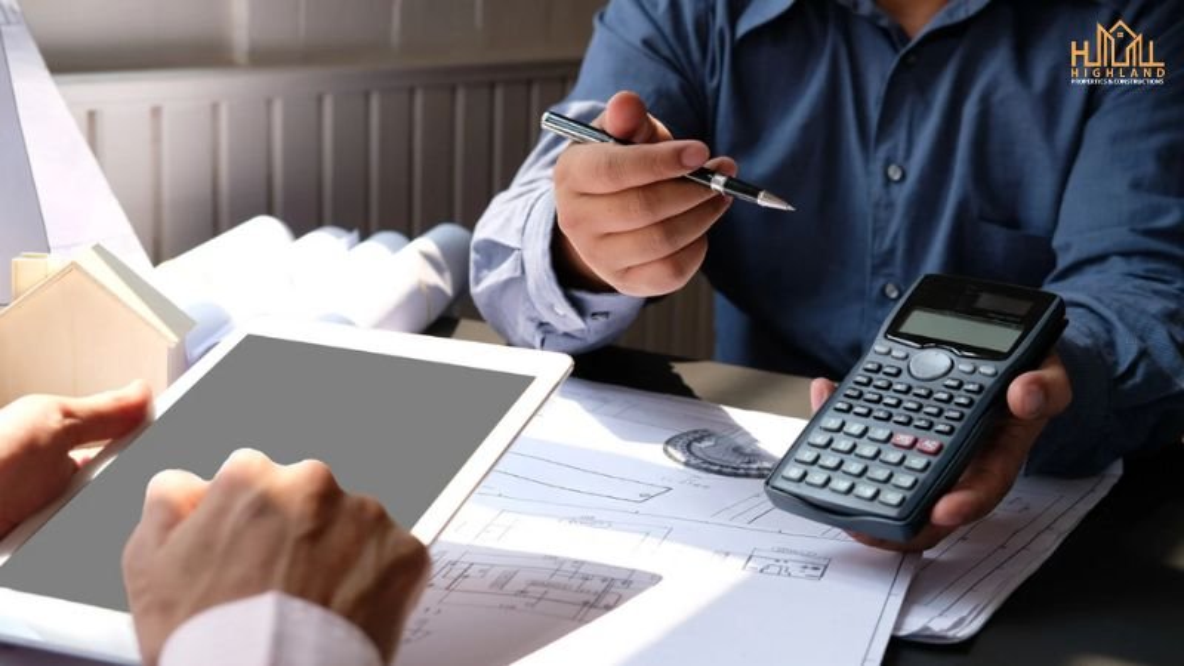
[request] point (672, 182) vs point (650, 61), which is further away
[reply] Point (650, 61).
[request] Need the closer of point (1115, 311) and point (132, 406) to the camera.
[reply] Point (132, 406).
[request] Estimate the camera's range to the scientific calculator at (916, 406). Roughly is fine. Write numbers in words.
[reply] Ninety-six centimetres.
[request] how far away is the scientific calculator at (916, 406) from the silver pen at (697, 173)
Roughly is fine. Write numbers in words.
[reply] Seventeen centimetres.
